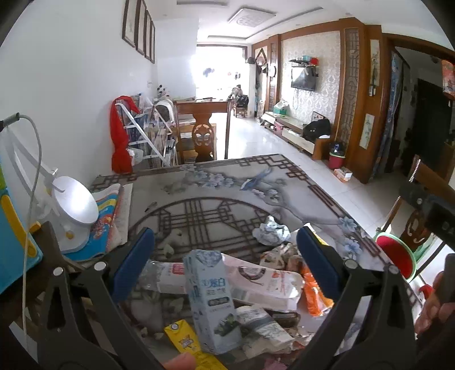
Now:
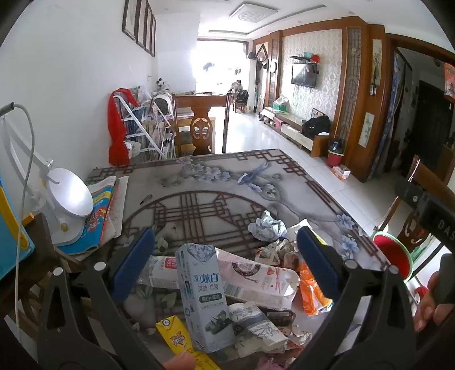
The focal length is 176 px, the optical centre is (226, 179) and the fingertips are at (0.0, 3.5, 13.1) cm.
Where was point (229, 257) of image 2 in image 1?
[235, 262]
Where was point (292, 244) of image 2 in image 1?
[295, 247]
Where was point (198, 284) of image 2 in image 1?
[206, 288]
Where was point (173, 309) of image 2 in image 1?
[181, 314]
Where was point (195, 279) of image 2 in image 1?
[203, 284]
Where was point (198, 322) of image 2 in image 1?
[206, 325]
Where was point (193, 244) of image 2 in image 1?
[200, 250]
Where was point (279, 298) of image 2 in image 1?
[284, 300]
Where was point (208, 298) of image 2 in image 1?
[216, 302]
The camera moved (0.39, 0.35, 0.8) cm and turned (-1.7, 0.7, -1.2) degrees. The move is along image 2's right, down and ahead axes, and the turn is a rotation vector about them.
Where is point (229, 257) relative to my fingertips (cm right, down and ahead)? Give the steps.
Match in image 1: (235, 262)
Lens distortion: small
Corrected for the turn = (235, 262) rotated by (1.7, -0.7, 1.2) degrees = (231, 256)
Shift in x = 231 - 229 = 2 px, too small to triangulate
Estimated depth ~ 25.4 cm
Right of the camera ~ 0.5 cm
Down from the camera ~ 12.1 cm
Offset = (right, down, depth) - fingertips = (0.5, 12.1, 25.4) - (0.0, 3.5, 13.1) = (0.5, 8.6, 12.3) cm
Between the fingers? no
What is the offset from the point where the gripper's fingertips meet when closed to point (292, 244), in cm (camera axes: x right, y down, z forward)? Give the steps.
Match in image 1: (295, 247)
Lens distortion: too large to triangulate
Estimated depth ~ 28.7 cm
Right of the camera ~ 12.0 cm
Down from the camera ~ 11.7 cm
Offset = (right, down, depth) - fingertips = (12.0, 11.7, 28.7) - (0.0, 3.5, 13.1) = (12.0, 8.2, 15.6) cm
Between the fingers? no
